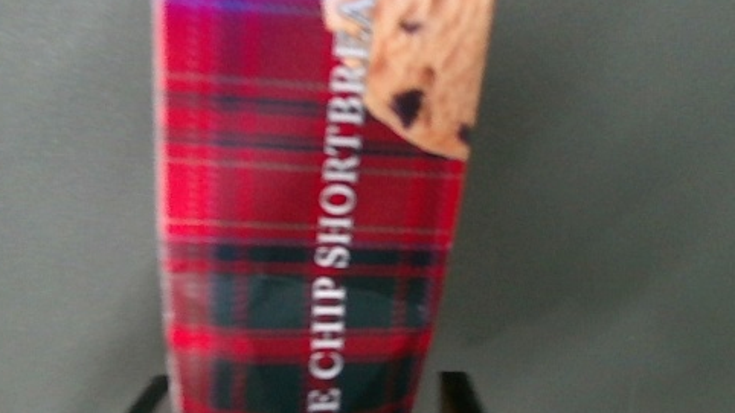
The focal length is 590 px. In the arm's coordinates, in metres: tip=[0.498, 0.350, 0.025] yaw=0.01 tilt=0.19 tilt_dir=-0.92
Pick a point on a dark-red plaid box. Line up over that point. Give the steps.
Dark-red plaid box: at (299, 172)
Going straight down, the gripper lands at: (305, 386)
Gap right in the image ~ 0.000 m
Gap up in the image ~ 0.075 m
Image right, in the arm's axes = (cos(yaw), sin(yaw)) = (cos(0.01), sin(0.01)) = (1.000, 0.010)
Image up, in the arm's axes = (-sin(yaw), cos(yaw)) = (-0.010, 1.000)
Move = gap right * image right + gap up * image up = 0.000 * (1.000, 0.010) + 0.075 * (-0.010, 1.000) = (-0.001, 0.075) m
Goal = tip + move = (0.498, 0.350) + (-0.001, 0.075) = (0.497, 0.425) m
Distance to move = sqrt((-0.001)**2 + 0.075**2) = 0.075 m
Lined up to begin with (within 0.02 m)? 0.075 >= 0.02, so no
